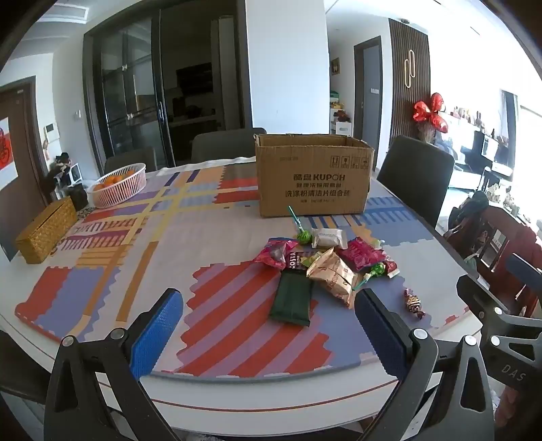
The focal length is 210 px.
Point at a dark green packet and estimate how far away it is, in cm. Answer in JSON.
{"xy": [291, 299], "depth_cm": 26.3}
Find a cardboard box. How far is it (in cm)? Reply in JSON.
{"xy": [313, 175], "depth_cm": 38.3}
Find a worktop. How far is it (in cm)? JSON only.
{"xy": [237, 400], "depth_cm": 16.3}
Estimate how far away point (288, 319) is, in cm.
23.8
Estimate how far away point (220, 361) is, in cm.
20.1
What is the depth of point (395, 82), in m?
1.743
